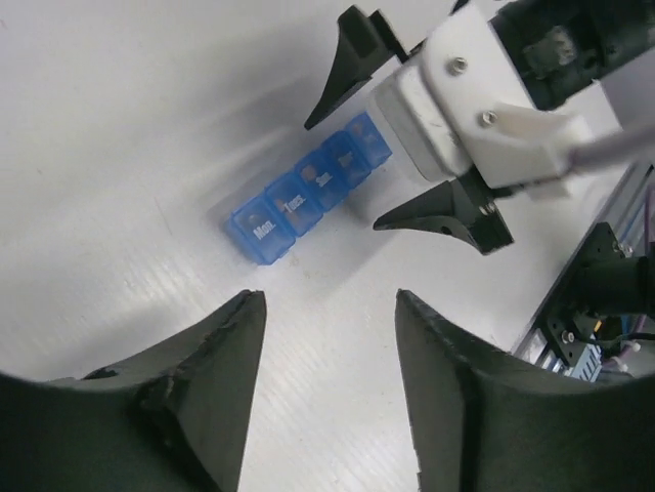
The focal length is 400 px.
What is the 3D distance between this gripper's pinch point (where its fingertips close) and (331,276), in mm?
146

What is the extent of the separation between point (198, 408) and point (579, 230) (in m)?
0.519

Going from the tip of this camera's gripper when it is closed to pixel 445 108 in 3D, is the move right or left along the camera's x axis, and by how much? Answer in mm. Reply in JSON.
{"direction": "right", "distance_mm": 38}

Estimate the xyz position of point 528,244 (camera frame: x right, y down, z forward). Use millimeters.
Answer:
(213, -6, 423)

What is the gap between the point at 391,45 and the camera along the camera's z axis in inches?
8.65

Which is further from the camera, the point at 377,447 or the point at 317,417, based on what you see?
the point at 377,447

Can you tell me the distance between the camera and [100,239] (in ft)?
0.732

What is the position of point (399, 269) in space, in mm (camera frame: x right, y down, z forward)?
(59, 15, 329)

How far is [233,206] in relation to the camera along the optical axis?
0.266 meters

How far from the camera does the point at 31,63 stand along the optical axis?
0.219 metres

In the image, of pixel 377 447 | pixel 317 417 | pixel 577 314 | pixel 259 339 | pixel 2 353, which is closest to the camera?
pixel 259 339

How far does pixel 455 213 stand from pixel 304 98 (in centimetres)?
15.3

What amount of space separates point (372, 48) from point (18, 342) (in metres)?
0.223

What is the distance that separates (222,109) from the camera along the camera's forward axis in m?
0.271

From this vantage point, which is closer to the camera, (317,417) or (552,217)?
(317,417)

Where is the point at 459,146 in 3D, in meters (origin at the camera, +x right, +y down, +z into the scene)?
(0.044, -0.035, 0.134)

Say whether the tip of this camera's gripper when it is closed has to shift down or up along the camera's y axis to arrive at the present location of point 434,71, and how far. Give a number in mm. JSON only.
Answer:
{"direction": "up", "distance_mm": 74}

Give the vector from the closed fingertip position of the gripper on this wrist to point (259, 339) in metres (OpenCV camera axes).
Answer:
(-0.025, 0.014, -0.005)

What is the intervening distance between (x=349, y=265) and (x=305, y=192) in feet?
0.228

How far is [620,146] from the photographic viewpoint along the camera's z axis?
4.09 inches

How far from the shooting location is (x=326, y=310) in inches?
11.41

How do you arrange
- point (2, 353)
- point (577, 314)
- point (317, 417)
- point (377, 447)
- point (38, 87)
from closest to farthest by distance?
point (2, 353) < point (38, 87) < point (317, 417) < point (377, 447) < point (577, 314)

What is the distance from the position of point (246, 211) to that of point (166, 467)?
18.9 cm

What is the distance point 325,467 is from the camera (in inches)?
10.68

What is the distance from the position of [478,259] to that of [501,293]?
0.145ft

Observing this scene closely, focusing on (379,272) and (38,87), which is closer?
(38,87)

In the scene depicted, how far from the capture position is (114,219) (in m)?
0.228
